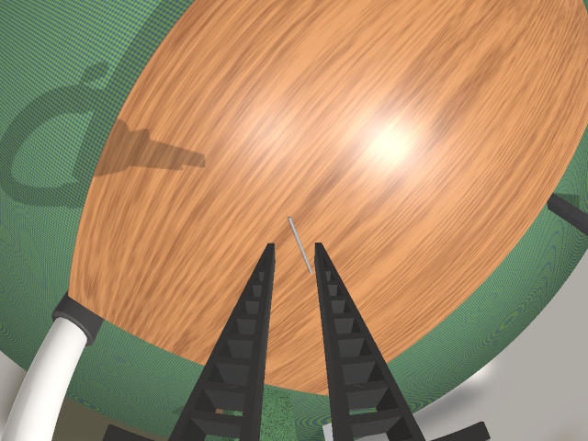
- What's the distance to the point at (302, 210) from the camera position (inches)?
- ~9.6 inches
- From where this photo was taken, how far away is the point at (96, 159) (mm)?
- ~754 millimetres
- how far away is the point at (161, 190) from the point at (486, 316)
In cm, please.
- ~267.4 centimetres
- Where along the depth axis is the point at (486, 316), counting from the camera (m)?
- ~1.755 metres
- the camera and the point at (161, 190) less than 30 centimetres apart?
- Yes
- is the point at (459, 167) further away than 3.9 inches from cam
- Yes
